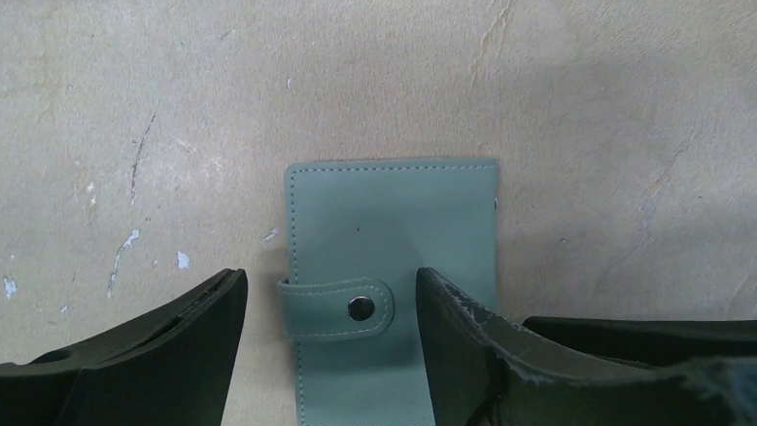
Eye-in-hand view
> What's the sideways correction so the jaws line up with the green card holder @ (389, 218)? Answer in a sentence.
With respect to the gripper tips, the lateral displacement of the green card holder is 0.021 m to the right.
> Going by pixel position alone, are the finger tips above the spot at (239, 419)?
Yes.
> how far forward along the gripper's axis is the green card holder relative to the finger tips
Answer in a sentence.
Counting only the direction the gripper points, the green card holder is ahead of the jaw tips by 0.016 m.
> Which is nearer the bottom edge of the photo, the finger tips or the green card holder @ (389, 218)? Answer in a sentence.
The finger tips are nearer the bottom of the photo than the green card holder @ (389, 218).
